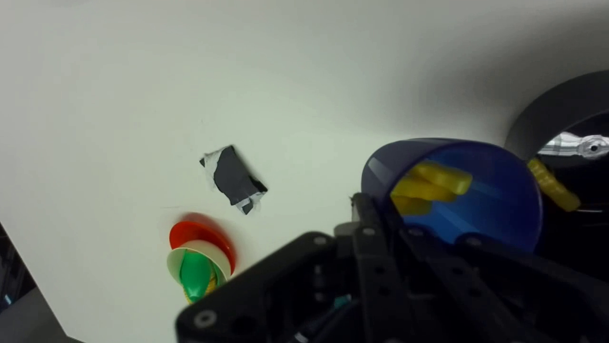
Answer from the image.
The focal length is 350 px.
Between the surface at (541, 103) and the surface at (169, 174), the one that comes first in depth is the surface at (541, 103).
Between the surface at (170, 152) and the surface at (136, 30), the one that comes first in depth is the surface at (136, 30).
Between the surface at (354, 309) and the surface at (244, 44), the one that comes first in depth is the surface at (354, 309).
